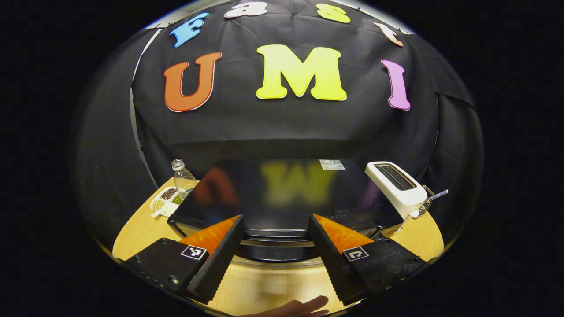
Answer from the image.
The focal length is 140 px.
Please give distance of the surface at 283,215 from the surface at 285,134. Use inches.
15
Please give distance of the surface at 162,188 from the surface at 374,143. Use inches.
36
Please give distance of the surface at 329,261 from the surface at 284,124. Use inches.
18
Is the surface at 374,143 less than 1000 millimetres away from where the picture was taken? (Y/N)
Y
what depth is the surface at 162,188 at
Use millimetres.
414
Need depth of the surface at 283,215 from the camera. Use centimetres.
15
